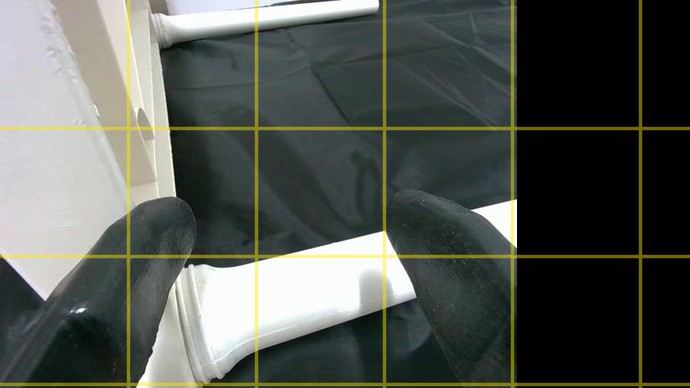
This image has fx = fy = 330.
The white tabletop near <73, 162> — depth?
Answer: 0.079m
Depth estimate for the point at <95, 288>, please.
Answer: 0.057m
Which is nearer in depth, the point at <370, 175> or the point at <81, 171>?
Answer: The point at <81, 171>
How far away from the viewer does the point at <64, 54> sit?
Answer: 0.066m
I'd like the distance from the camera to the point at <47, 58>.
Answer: 0.066m
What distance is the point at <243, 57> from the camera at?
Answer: 0.410m
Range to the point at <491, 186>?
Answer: 0.203m
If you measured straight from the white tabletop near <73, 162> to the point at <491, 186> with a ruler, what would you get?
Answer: 0.226m
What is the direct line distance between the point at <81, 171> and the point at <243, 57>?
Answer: 0.368m
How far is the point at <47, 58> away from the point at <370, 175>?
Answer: 0.198m
